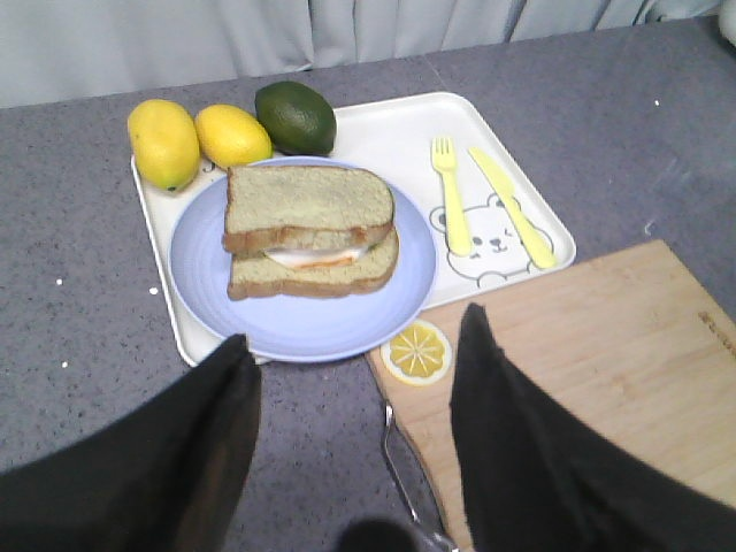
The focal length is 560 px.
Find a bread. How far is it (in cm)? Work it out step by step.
Location: (294, 207)
Edge pixels: (227, 209), (393, 209)
Apparent size = 393 - 227 = 166 px
Real size ~ 13.7 cm
Distance = focal length * real size / apparent size = 560 * 13.7 / 166 = 46.2 cm
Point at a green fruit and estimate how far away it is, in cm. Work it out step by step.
Location: (297, 117)
Edge pixels: (257, 117), (335, 117)
Apparent size = 335 - 257 = 78 px
Real size ~ 7.6 cm
Distance = focal length * real size / apparent size = 560 * 7.6 / 78 = 54.6 cm
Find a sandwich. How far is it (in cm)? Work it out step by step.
Location: (311, 232)
Edge pixels: (224, 233), (394, 228)
Apparent size = sqrt((394 - 224)**2 + (233 - 228)**2) = 170 px
Real size ~ 13.8 cm
Distance = focal length * real size / apparent size = 560 * 13.8 / 170 = 45.5 cm
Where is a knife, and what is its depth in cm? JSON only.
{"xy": [541, 252], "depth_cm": 54.3}
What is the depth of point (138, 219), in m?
0.51
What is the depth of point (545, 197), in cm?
60.3
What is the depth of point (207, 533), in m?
0.09
